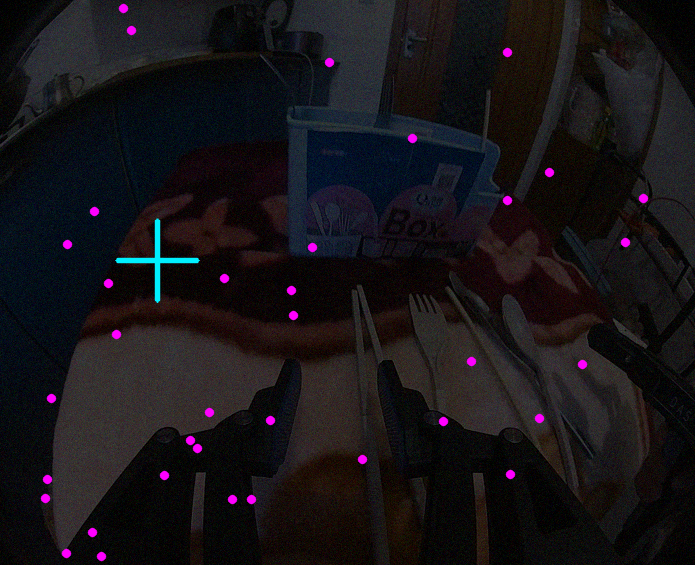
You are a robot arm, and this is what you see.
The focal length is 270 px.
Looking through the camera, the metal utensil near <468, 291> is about 8.2 inches away.
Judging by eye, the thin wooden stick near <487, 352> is 6.7 inches from the camera.
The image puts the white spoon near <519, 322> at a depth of 7.0 inches.
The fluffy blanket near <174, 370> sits 5.5 inches from the camera.
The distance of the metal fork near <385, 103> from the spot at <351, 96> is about 54.9 inches.
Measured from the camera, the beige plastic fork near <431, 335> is 6.8 inches away.
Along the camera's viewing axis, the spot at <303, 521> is 3.8 inches out.
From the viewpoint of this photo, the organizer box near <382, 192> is 6.8 inches away.
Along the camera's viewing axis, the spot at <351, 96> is 46.4 inches out.
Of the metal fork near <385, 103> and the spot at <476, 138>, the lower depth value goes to the metal fork near <385, 103>.
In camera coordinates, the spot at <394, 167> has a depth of 6.2 inches.
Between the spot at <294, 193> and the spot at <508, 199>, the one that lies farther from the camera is the spot at <508, 199>.
